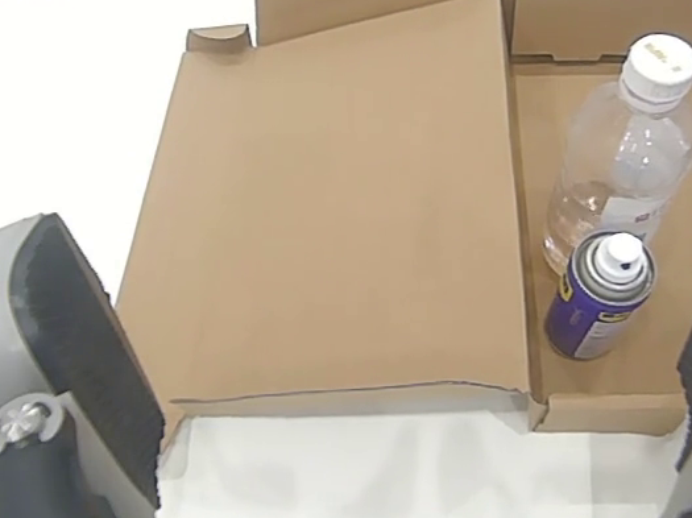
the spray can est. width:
39mm
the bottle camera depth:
302mm
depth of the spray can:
315mm
